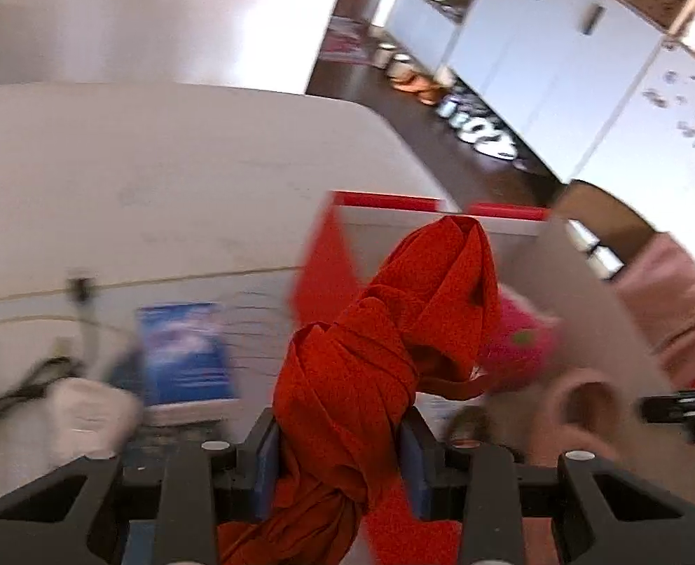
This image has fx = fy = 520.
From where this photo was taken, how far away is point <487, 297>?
14.5cm
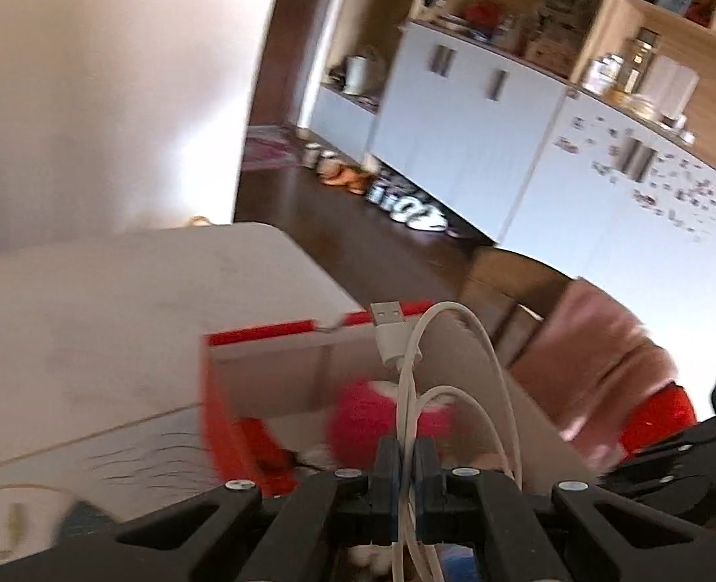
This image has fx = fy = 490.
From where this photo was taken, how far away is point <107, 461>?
34.2cm
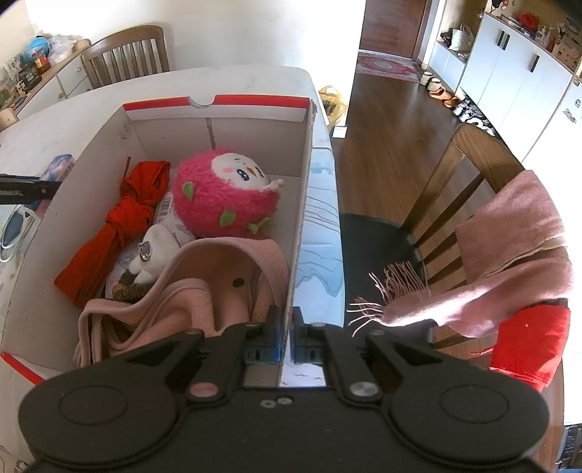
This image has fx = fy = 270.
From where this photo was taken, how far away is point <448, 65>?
175.7cm
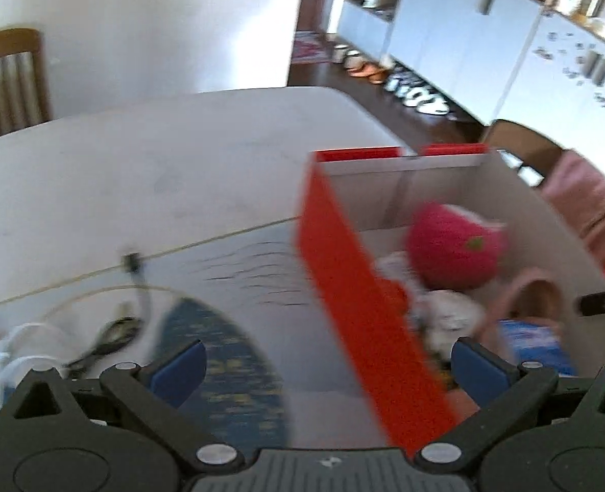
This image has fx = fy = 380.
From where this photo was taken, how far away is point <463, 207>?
41.4cm
